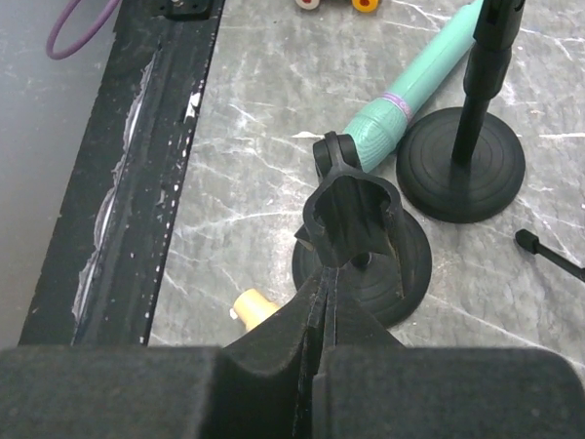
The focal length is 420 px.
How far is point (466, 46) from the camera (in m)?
0.403
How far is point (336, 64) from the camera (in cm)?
43.6
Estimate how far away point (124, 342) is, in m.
0.356
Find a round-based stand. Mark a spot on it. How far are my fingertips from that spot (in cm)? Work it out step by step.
Where the fingertips would meet: at (328, 280), depth: about 14.9 cm
Round-based stand: at (459, 194), depth: about 35.3 cm
Forward = object depth - fingertip depth = 35.3 - 14.9 = 20.4 cm
Right of the fingertips: about 10.1 cm
Down from the fingertips: about -4.6 cm
Distance = sqrt(forward^2 + right^2 + down^2) = sqrt(20.4^2 + 10.1^2 + (-4.6)^2) = 23.2 cm
